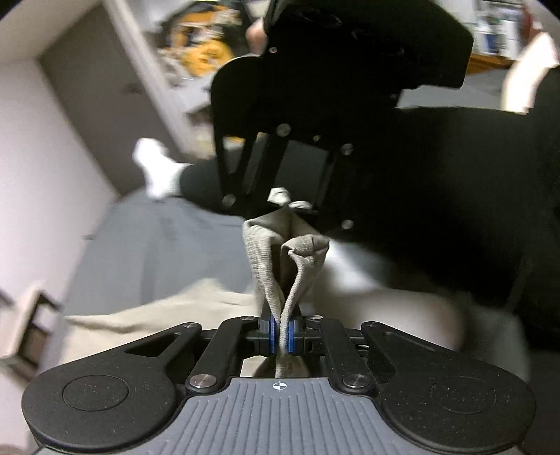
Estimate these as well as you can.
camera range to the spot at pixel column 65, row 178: 154.7 cm
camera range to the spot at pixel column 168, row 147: 215.4 cm
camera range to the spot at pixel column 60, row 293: 122.2 cm
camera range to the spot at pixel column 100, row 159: 206.9 cm
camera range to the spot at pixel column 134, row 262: 48.4 cm
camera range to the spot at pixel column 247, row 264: 37.0 cm
